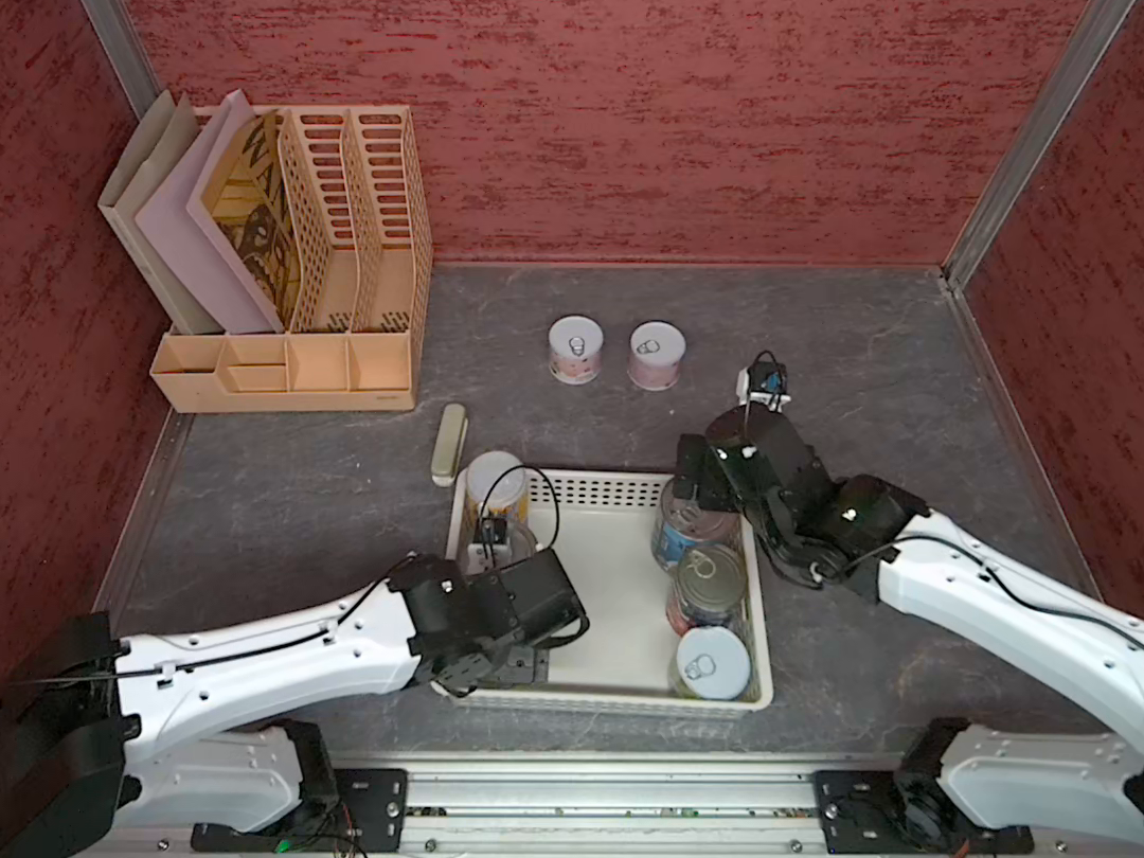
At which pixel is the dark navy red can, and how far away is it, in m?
(711, 588), 0.801 m
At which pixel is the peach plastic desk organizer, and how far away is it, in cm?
(285, 255), 108.0 cm
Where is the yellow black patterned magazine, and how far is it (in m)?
(251, 195), 1.015 m
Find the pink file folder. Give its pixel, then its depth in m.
(175, 211), 0.903 m
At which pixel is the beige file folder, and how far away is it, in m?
(180, 309), 0.991 m
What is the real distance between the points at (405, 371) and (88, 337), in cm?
37.4
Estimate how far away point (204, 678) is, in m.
0.451
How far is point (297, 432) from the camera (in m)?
1.031
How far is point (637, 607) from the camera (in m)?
0.892
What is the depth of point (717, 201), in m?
1.177
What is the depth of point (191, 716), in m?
0.436
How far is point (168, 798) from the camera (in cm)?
51.3
